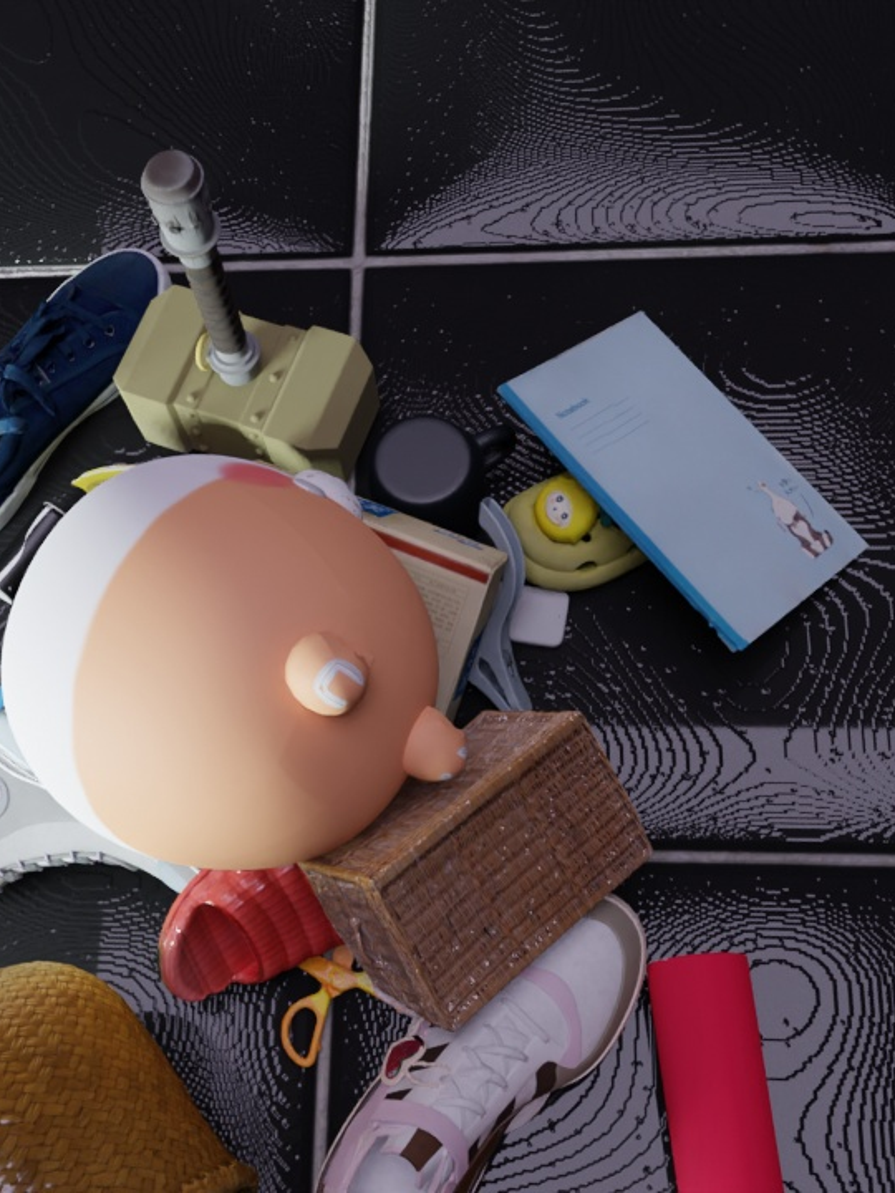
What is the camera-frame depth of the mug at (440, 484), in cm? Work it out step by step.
Opposite edges: (370, 448), (485, 492)
Real size parallel to the image plane ≈ 9.3 cm
Size in pixels = sqrt((485 - 370)^2 + (492 - 448)^2) = 123 px
Focal length ≈ 1520 px
Depth = focal length * real size / size in pixels = 1520 * 9.3 / 123 = 114.9 cm
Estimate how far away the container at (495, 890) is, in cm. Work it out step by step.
Opposite edges: (358, 962), (605, 753)
Real size parallel to the image plane ≈ 20.9 cm
Size in pixels = sqrt((605 - 358)^2 + (962 - 753)^2) = 324 px
Depth = focal length * real size / size in pixels = 1520 * 20.9 / 324 = 98.0 cm
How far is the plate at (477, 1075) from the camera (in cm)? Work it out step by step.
Opposite edges: (401, 1078), (538, 1078)
Real size parallel to the image plane ≈ 9.3 cm
Size in pixels = 538 - 401 = 137 px
Depth = focal length * real size / size in pixels = 1520 * 9.3 / 137 = 103.2 cm
